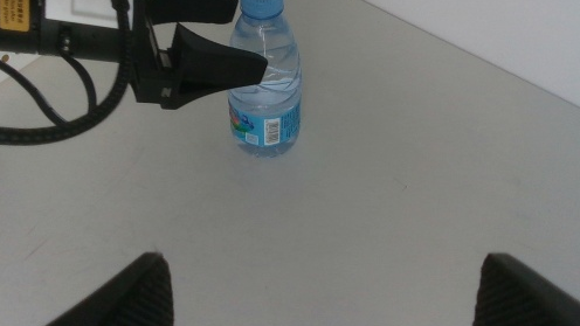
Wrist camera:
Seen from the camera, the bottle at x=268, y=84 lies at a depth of 41.4 centimetres.
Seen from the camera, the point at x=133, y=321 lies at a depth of 9.5 centimetres.
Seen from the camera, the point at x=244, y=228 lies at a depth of 45.8 centimetres.
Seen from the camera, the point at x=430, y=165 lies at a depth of 51.0 centimetres.
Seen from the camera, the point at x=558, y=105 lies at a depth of 56.9 centimetres.
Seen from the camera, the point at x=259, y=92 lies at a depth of 41.9 centimetres.
